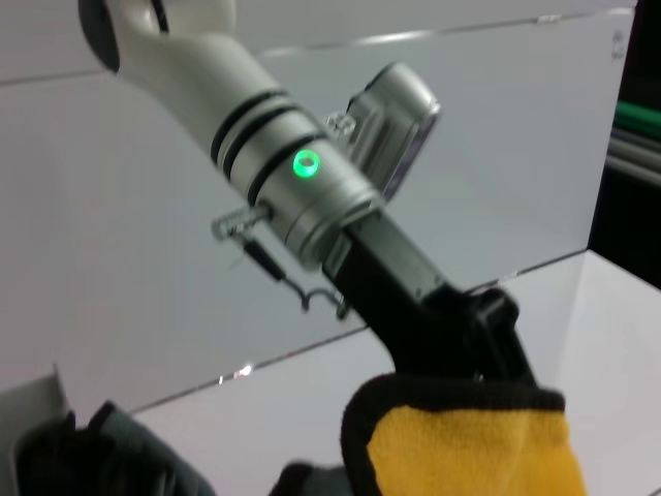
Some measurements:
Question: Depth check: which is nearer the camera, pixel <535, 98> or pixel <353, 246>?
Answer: pixel <353, 246>

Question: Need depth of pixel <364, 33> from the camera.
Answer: 26.1 in

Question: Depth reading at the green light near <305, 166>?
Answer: 8.9 in

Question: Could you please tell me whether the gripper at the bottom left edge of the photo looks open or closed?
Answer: It looks open.

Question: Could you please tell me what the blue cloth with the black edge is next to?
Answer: The cloth with the black edge is actually yellow, and it is at the end of the robot arm.

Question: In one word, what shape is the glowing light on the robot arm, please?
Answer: Round

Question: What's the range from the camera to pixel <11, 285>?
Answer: 23.8 in

